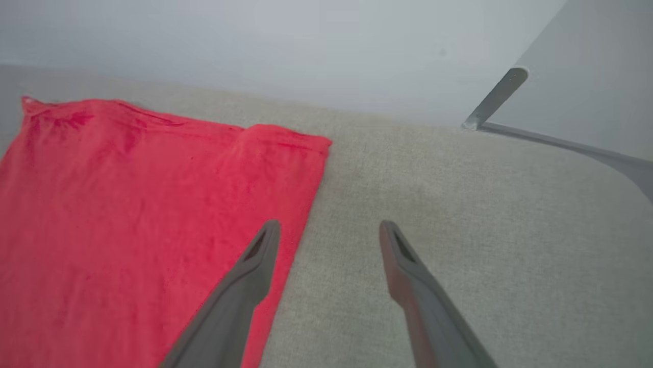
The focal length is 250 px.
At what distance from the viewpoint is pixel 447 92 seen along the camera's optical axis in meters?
0.411

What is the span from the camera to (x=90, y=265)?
0.219 metres

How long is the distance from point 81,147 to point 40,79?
0.149 metres

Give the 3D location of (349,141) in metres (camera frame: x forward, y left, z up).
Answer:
(0.278, -0.027, 0.046)

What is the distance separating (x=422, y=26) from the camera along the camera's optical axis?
31.9cm

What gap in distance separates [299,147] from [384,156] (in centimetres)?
9.1

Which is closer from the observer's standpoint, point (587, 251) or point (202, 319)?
point (202, 319)

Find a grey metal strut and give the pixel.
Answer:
(495, 97)

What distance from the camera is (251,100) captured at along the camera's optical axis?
0.984 ft

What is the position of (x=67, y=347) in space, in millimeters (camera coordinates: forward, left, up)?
(197, 213, -135)

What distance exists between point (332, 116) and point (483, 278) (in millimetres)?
222

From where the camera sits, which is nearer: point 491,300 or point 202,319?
point 202,319

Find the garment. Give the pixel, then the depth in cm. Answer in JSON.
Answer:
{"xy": [128, 214], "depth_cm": 23.6}

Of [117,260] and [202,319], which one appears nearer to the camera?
[202,319]

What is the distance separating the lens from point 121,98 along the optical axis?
0.963ft

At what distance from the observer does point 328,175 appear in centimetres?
26.1

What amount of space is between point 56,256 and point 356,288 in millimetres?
271

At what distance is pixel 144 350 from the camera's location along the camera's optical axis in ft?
0.650

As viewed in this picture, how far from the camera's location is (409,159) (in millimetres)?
273
